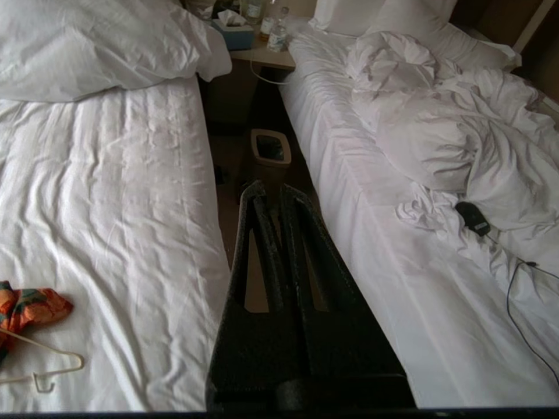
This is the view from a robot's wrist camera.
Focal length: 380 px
Report the depth difference of pixel 286,139 with respect to pixel 449,400. 80.2 cm
Report the depth difference of pixel 331,150 with respect to pixel 179,396. 78.8 cm
Report the depth difference of pixel 400,61 with respect to pixel 110,345. 92.0 cm
Give the depth of pixel 418,188 relative to the camera. 115.9 cm
For the log: distance between pixel 418,188 and pixel 449,400? 57.5 cm
